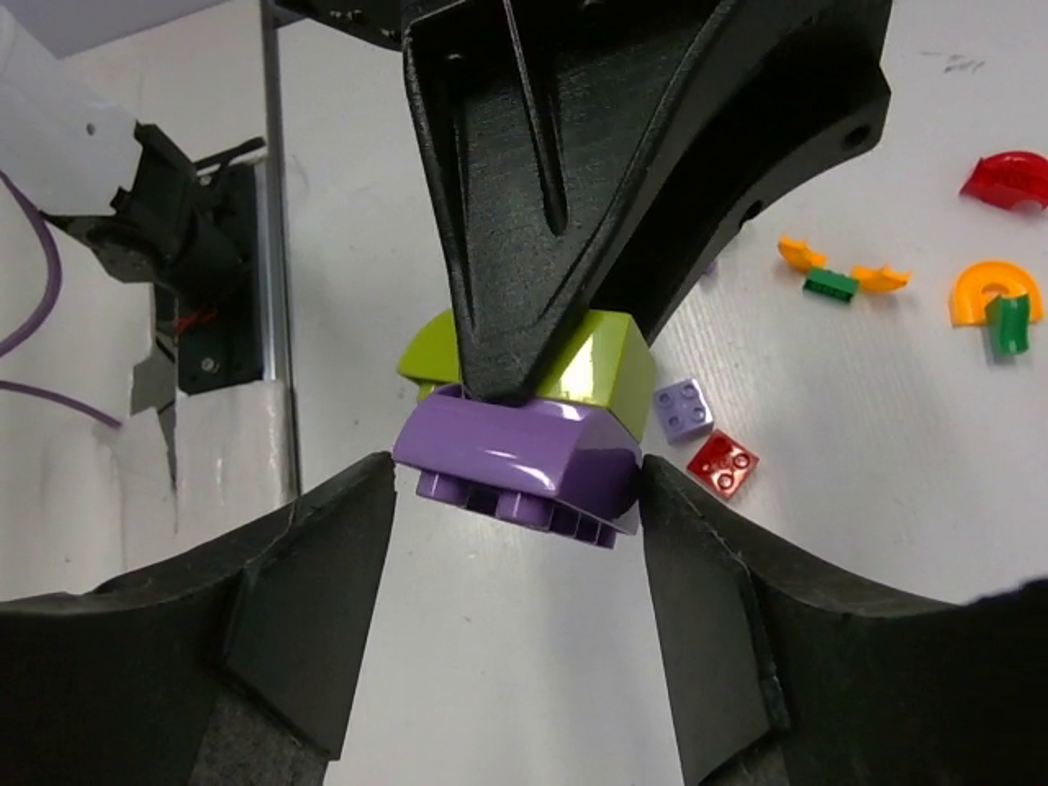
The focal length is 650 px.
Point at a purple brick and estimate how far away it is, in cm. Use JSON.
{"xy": [682, 408], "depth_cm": 40.3}
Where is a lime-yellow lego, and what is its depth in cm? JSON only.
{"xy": [601, 369], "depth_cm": 12.0}
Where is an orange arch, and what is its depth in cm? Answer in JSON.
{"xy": [988, 279], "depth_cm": 39.6}
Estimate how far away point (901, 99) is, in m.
0.450
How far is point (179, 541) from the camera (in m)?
0.472
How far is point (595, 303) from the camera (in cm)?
15.6
